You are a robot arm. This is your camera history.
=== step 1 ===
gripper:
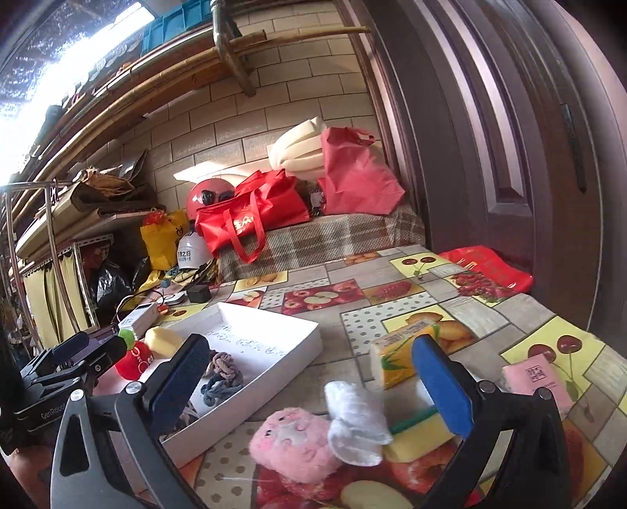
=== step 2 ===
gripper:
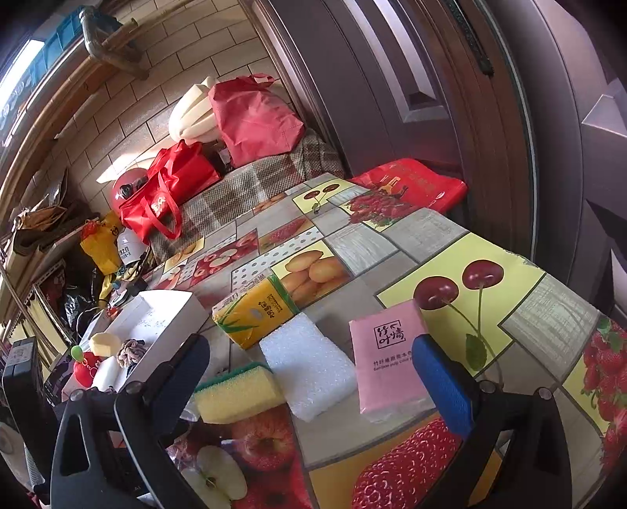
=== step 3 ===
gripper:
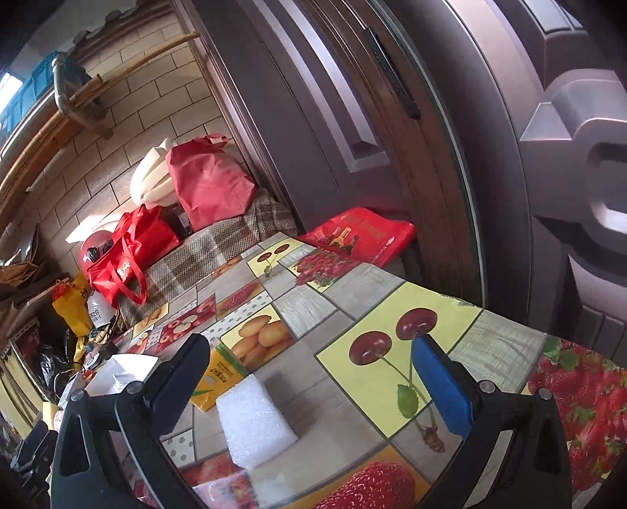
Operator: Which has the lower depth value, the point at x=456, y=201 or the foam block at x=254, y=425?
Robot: That would be the foam block at x=254, y=425.
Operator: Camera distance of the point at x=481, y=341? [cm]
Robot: The depth is 14.2 centimeters.
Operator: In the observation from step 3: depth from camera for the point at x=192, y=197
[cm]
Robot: Its depth is about 70.6 centimeters.
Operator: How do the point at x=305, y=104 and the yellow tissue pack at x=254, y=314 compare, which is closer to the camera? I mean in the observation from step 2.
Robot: Looks like the yellow tissue pack at x=254, y=314.
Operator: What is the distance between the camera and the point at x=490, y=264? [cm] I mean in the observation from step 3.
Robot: I'd say 29.8 centimeters.
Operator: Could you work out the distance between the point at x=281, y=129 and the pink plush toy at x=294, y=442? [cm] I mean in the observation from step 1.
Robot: Just about 121.1 centimeters.
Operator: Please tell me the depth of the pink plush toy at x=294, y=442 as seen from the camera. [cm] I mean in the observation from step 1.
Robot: About 13.4 centimeters from the camera.
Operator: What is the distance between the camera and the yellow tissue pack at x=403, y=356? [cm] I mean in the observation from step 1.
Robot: Its depth is about 20.9 centimeters.
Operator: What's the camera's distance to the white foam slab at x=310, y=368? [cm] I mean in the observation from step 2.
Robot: Its depth is about 15.8 centimeters.
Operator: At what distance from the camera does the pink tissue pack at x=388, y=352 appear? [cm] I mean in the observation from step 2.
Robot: Approximately 13.0 centimeters.
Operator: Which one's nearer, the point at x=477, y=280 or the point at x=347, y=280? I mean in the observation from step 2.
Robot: Looks like the point at x=477, y=280.
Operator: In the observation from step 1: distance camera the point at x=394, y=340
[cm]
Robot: The point at x=394, y=340 sits about 21.7 centimeters away.
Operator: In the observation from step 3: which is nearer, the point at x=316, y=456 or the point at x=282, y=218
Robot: Closer: the point at x=316, y=456
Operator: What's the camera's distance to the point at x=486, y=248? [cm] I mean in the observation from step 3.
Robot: The point at x=486, y=248 sits about 28.6 centimeters away.
